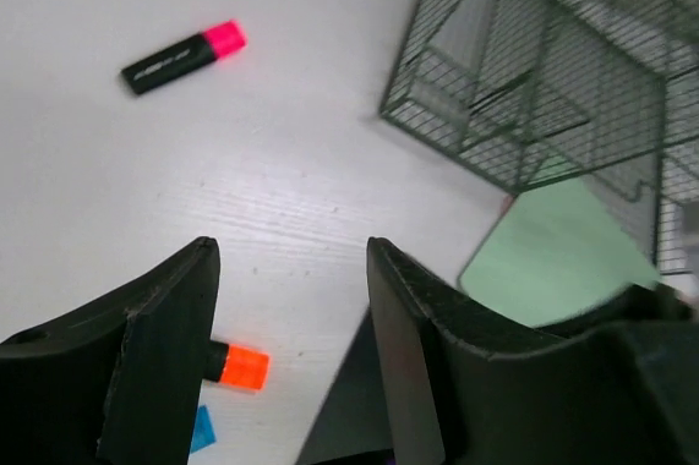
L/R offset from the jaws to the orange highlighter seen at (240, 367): Left by 4 cm
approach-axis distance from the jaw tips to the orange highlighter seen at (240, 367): 4 cm
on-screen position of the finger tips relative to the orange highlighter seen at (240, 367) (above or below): Above
